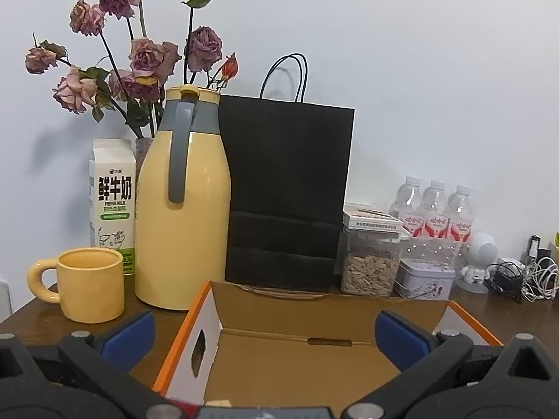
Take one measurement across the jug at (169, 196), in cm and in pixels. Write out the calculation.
True span ≈ 13.3 cm
Opposite edges: (136, 194), (230, 200)
Apparent span = √((230 - 136)² + (200 - 194)²) = 94 px
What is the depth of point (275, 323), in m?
0.428
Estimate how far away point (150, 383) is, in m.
0.309
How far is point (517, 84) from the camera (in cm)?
63.6
